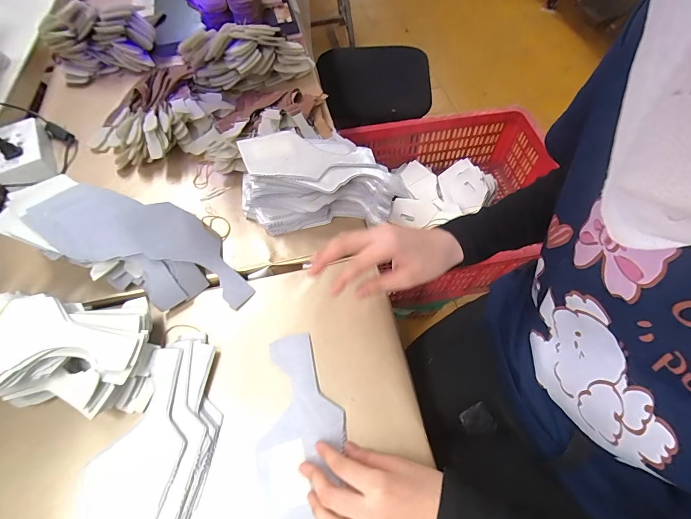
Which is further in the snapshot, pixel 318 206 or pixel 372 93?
pixel 372 93

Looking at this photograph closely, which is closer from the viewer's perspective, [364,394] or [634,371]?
[634,371]

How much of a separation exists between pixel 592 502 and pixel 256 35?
2.583ft

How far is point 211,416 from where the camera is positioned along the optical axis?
1.195 ft

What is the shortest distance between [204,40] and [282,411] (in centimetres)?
60.6

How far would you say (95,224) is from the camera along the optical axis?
413 mm

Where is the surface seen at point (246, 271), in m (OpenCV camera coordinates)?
(-0.133, 0.017, 0.456)

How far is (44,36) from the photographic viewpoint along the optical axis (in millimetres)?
650

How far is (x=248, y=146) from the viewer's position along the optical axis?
450 mm

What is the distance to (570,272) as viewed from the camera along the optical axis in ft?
0.953

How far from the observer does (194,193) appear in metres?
0.520

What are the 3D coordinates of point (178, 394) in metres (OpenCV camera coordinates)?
(-0.180, 0.147, 0.367)

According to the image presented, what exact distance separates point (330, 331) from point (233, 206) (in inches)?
9.73

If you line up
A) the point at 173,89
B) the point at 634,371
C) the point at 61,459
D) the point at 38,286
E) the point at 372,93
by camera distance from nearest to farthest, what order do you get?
the point at 634,371, the point at 61,459, the point at 38,286, the point at 173,89, the point at 372,93

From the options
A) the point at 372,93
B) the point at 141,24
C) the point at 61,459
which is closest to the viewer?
the point at 61,459

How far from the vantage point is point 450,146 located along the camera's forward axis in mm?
922

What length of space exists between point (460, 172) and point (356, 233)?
0.651 metres

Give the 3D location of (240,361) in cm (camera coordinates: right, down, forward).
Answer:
(-12.3, 12.0, 39.8)

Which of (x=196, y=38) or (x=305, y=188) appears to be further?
(x=196, y=38)

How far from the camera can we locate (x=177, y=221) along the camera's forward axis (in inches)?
18.01

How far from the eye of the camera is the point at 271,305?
17.10 inches

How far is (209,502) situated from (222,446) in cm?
4.8

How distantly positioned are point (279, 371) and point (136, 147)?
41.0 cm
